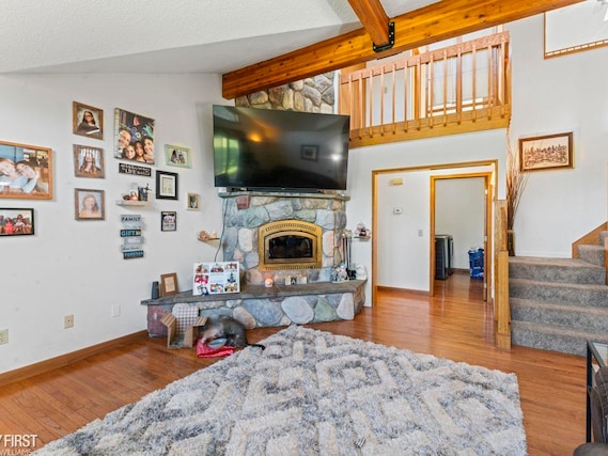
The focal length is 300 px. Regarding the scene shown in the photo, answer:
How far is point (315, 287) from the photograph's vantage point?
363cm

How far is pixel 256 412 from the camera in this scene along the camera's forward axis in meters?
1.84

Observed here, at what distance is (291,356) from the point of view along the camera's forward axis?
103 inches

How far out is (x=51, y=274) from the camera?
8.32ft

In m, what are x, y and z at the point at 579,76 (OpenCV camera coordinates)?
(3.58, -1.97, 3.80)

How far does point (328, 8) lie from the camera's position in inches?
89.3

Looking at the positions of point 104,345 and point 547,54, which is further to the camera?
point 547,54

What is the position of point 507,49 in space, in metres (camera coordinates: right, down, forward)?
(2.39, -2.09, 3.48)

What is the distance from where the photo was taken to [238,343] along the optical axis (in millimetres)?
2878

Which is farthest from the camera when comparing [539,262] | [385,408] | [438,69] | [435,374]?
[438,69]

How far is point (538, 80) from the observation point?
13.3 ft

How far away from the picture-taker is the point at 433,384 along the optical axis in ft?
6.88

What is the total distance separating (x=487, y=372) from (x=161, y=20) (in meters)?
3.40

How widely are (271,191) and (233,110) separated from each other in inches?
40.1

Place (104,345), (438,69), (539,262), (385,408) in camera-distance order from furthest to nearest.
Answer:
1. (438,69)
2. (539,262)
3. (104,345)
4. (385,408)

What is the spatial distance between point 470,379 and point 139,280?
3055 mm

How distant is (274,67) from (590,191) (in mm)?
4231

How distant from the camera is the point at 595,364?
1.35 metres

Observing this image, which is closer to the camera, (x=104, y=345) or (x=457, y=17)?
(x=457, y=17)

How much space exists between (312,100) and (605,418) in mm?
4438

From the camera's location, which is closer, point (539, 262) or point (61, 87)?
point (61, 87)

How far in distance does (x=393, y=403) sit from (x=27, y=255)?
9.36 ft

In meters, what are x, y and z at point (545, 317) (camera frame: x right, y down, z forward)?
(2.38, 0.88, 2.90)
